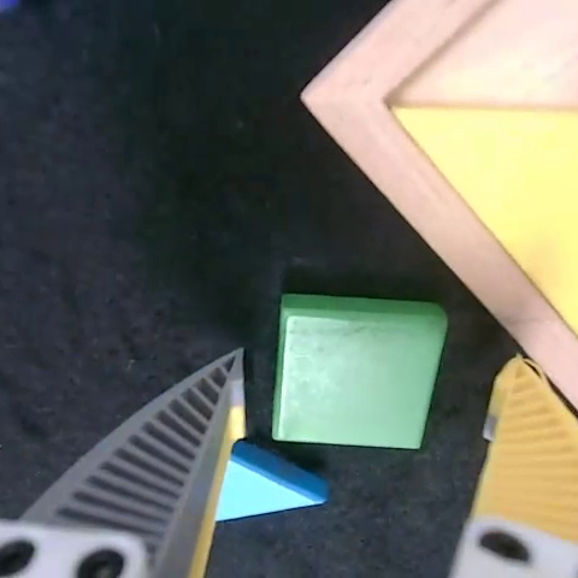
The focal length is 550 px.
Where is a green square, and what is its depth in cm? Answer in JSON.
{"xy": [358, 371], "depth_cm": 12.0}
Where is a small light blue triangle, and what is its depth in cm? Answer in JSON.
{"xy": [267, 482], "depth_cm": 13.1}
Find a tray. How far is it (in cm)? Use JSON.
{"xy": [447, 229], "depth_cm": 10.9}
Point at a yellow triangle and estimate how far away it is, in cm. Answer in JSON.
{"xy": [556, 205], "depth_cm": 11.0}
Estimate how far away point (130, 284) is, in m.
0.119
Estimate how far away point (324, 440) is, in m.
0.128
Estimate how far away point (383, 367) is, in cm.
12.0
